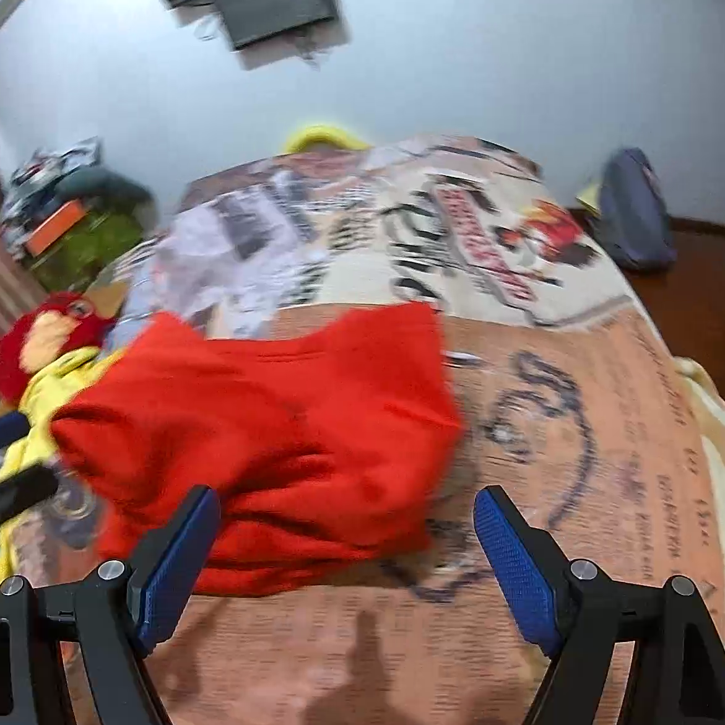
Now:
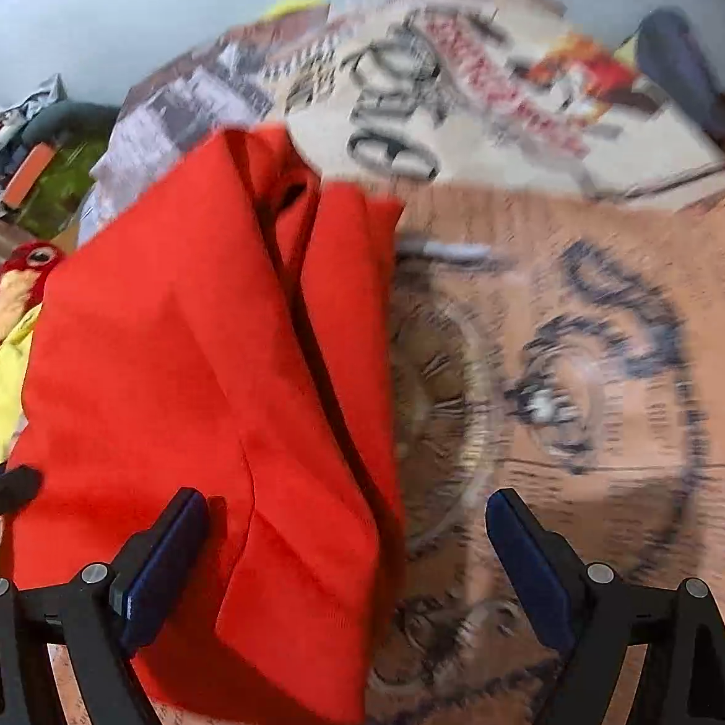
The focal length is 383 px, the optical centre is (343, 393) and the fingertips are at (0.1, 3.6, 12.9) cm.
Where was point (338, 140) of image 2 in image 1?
[381, 278]
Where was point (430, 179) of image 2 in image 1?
[438, 313]
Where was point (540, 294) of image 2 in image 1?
[501, 379]
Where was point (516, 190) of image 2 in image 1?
[489, 322]
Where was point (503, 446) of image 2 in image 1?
[480, 450]
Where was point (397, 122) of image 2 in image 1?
[421, 270]
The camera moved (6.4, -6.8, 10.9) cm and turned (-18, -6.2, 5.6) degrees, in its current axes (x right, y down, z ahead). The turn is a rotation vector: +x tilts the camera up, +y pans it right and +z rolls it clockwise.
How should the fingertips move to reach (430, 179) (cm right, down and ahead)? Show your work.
Same point in image 1: (438, 313)
Lens distortion: too large to triangulate
Depth ~ 17.1 cm
Right of the camera ~ 4.5 cm
Down from the camera ~ -10.9 cm
Offset = (right, down, depth) - fingertips = (4.5, -10.9, 17.1) - (0.1, 3.6, 12.9) = (4.4, -14.5, 4.2) cm
If I closed now, would that point be between the fingertips? no
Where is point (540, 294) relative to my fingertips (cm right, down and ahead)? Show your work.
Same point in image 1: (501, 379)
Lens distortion: too large to triangulate
Depth ~ 13.9 cm
Right of the camera ~ 8.1 cm
Down from the camera ~ -4.1 cm
Offset = (right, down, depth) - fingertips = (8.1, -4.1, 13.9) - (0.1, 3.6, 12.9) = (8.0, -7.7, 1.0) cm
If I closed now, would that point be between the fingertips? no
